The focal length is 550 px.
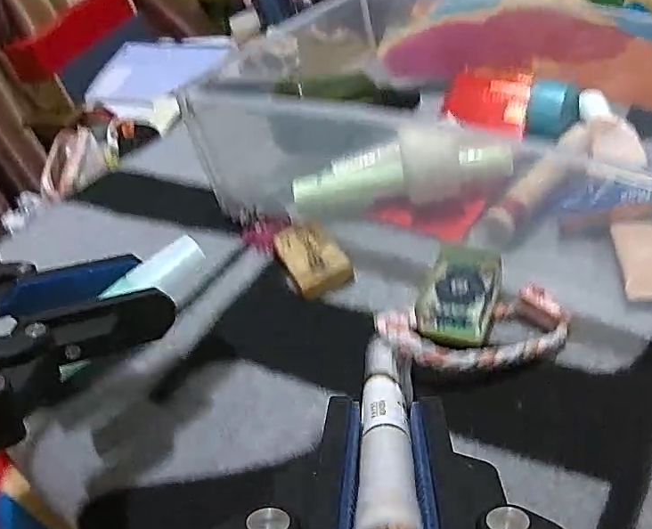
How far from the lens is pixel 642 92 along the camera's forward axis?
0.853 feet

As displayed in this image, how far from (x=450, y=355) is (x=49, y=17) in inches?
75.03

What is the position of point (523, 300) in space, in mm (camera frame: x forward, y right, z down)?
(192, 72, 13)

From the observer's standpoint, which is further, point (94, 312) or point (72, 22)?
point (72, 22)

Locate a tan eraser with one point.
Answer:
(312,260)

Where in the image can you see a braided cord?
(484,359)

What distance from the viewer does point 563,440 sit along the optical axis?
6.30 inches

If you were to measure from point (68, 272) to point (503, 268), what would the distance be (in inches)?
6.47

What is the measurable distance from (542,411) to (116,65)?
103.1 centimetres

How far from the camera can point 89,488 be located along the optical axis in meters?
0.19

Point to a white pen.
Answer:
(385, 429)

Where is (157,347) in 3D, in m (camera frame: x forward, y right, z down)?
(0.236, -0.076, 0.036)

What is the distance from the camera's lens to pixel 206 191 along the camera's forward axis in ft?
1.06

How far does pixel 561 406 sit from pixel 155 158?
0.31 meters

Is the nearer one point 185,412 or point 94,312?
point 94,312

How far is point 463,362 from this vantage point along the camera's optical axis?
0.588ft

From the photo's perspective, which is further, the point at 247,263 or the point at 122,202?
the point at 122,202

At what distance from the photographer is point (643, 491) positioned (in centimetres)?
14.0

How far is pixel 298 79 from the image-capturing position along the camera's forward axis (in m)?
0.28

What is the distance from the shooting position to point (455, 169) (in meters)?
0.19
